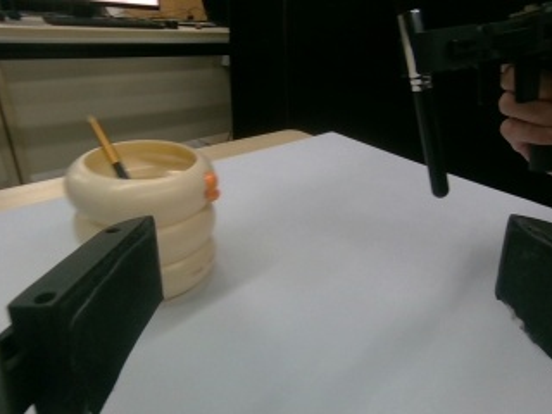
the spot at (43,90) depth (from camera) - 1326mm
the spot at (161,145) vs the spot at (361,364) nearer - The spot at (361,364)
camera-to-spot at (75,133) distance - 1458mm
the spot at (156,81) observed depth - 1616mm
